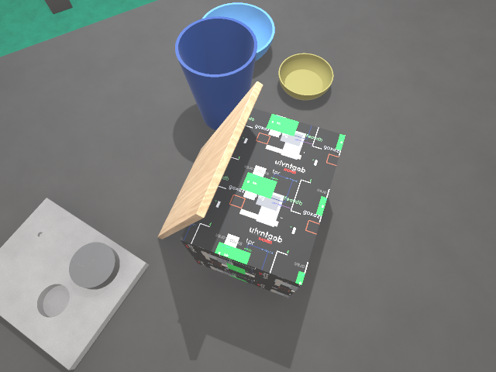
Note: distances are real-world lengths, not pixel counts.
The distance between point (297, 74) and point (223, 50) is 11 centimeters.
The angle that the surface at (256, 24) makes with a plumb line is 30 degrees.
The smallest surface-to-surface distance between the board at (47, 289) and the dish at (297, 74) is 25 centimeters.
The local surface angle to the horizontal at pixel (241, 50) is 83 degrees.
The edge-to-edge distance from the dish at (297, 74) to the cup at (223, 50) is 5 centimeters.
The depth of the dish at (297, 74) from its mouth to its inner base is 2 centimeters.
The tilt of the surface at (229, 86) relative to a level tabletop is 84 degrees.
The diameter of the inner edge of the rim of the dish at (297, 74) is 6 centimeters.
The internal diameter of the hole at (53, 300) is 3 centimeters.
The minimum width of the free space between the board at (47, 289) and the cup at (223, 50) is 17 centimeters.
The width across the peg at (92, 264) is 4 centimeters.
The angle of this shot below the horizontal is 66 degrees.
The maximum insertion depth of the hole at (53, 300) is 1 centimeter.
